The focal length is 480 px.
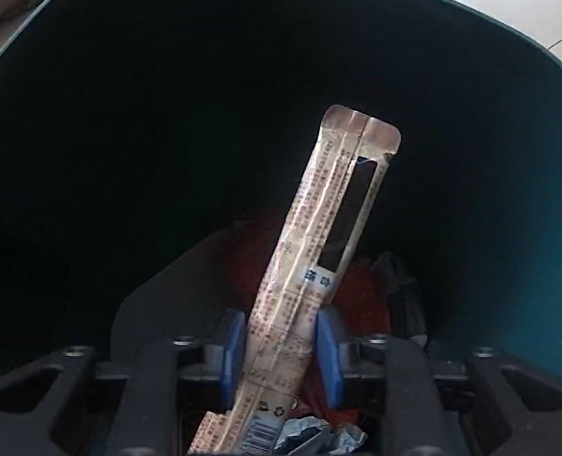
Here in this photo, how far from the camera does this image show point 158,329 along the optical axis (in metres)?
0.430

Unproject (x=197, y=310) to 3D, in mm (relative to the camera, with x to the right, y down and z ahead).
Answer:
(-75, 75, 433)

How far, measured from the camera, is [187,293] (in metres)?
0.434

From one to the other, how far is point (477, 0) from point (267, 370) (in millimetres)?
580

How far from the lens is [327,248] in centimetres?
15.0

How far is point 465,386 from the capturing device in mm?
91

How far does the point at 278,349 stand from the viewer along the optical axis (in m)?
0.150

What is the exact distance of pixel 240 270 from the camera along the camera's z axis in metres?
0.428

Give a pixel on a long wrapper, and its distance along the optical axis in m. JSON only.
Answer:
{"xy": [327, 230], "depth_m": 0.150}

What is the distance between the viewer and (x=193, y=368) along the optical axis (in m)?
0.101

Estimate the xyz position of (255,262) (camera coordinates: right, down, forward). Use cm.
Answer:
(-2.2, 2.9, 42.1)

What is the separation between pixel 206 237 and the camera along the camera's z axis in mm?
447
